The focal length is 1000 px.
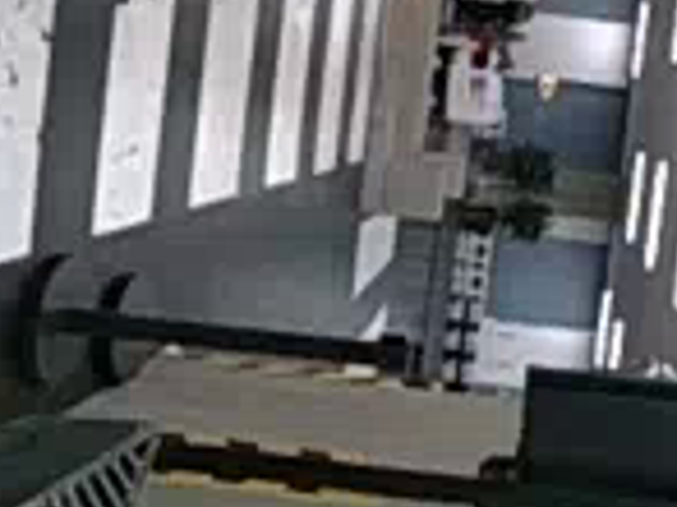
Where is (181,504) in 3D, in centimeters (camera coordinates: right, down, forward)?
(-37.0, 61.6, 265.2)

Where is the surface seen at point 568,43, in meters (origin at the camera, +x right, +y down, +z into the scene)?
(2.982, -2.718, 12.497)

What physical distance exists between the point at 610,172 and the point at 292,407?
34.715 feet

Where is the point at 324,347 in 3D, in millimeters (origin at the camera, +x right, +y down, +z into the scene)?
(-23, 233, 2588)

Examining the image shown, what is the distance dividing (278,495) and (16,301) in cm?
77.6

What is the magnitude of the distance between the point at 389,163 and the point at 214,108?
3.94 m

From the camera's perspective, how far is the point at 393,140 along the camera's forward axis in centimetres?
743.0

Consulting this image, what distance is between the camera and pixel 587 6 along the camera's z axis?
40.568 feet

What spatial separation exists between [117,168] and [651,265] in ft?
25.94

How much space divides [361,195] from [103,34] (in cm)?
433.5

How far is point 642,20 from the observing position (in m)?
12.19

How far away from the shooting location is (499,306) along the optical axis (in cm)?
1334.8

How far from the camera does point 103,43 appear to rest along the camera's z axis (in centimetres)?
266.5

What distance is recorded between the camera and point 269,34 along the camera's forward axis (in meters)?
4.11

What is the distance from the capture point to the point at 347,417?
115.17 inches

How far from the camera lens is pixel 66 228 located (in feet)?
8.68

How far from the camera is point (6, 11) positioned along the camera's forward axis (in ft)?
7.19
